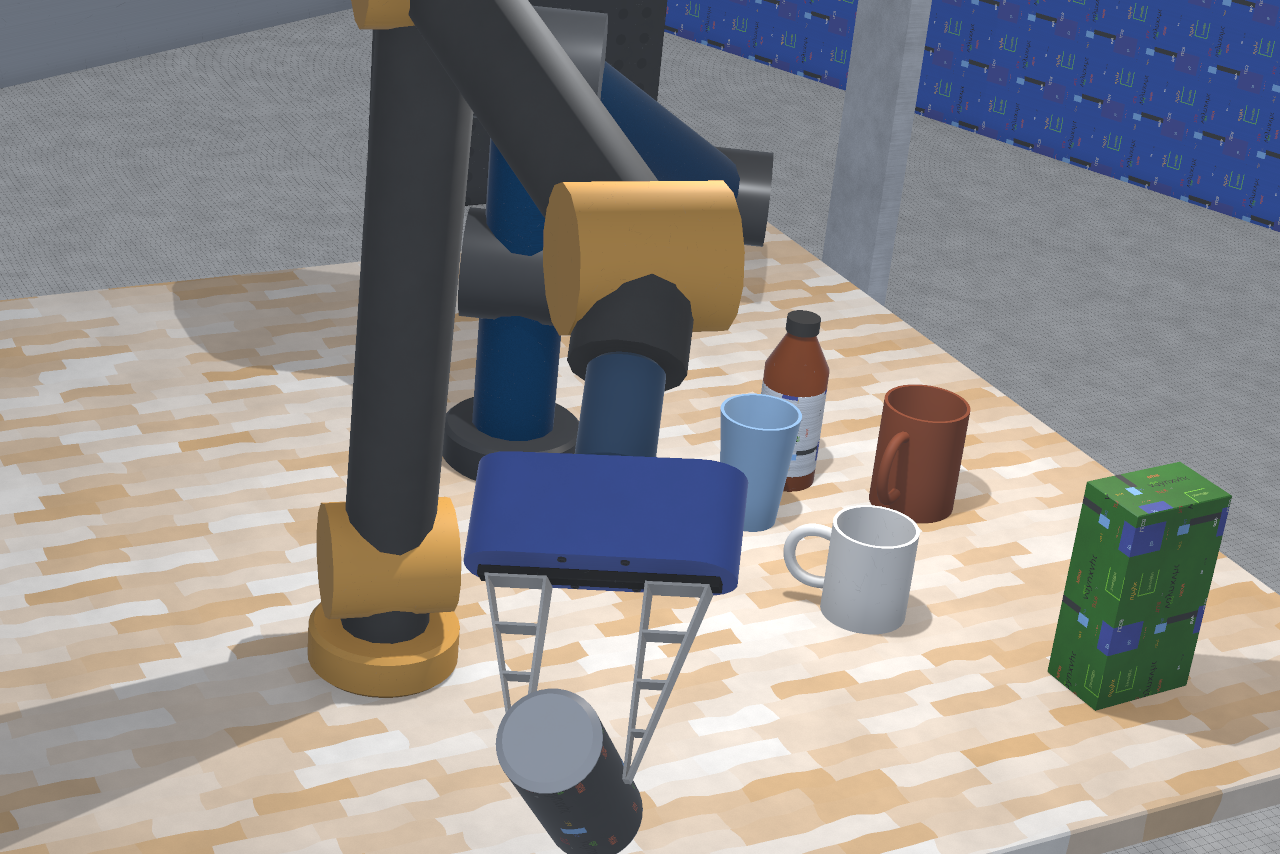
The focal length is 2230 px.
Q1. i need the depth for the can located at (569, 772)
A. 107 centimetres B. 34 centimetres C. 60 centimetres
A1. A

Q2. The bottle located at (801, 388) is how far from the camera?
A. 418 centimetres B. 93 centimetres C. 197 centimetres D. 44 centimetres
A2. C

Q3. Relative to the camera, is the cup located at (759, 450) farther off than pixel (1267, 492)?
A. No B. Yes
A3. A

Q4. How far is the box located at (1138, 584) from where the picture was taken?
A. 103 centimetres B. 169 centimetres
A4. B

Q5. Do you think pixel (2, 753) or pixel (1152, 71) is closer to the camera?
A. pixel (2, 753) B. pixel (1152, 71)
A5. A

